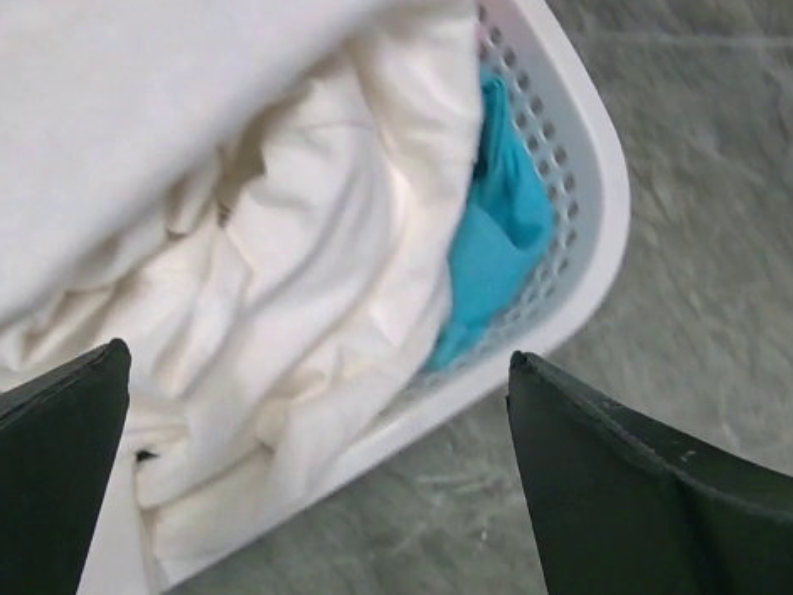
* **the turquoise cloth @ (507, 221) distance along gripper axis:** 4.6 inches
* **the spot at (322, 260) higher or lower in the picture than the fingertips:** higher
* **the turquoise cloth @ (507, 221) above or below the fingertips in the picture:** above
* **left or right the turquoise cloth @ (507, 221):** right
